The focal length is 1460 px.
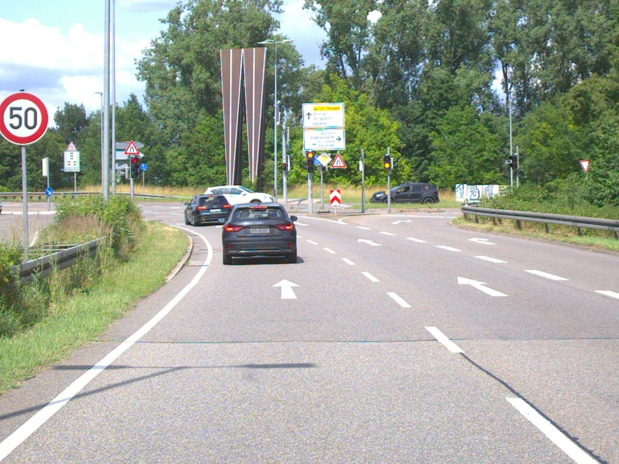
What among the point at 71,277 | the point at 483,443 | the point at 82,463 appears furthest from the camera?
the point at 71,277

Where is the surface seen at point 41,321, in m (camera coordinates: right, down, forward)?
(-3.10, 1.02, 16.77)

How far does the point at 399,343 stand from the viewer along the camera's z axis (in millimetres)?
15588

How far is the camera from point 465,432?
32.0 ft

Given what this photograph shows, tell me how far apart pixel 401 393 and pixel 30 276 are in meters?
6.60

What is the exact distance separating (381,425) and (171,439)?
4.89ft

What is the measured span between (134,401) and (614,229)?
33.4m

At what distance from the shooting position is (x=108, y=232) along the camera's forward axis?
93.0ft

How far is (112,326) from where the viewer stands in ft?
55.5

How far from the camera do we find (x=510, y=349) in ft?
48.8

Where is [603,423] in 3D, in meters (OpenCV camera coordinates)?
(2.05, 1.32, 10.15)

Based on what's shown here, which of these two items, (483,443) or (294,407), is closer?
(483,443)

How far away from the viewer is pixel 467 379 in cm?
1246

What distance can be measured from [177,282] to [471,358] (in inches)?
489

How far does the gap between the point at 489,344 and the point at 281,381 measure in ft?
12.2

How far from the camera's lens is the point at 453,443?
9.25 m

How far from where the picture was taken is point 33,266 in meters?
17.1

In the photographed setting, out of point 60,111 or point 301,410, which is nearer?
point 301,410

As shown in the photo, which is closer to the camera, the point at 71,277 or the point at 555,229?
the point at 71,277

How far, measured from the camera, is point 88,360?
45.9ft

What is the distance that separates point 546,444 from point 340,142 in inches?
2692

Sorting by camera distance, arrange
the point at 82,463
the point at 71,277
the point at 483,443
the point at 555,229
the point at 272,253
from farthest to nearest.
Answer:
the point at 555,229
the point at 272,253
the point at 71,277
the point at 483,443
the point at 82,463

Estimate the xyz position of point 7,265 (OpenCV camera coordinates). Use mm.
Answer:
(-3260, 367, 15704)
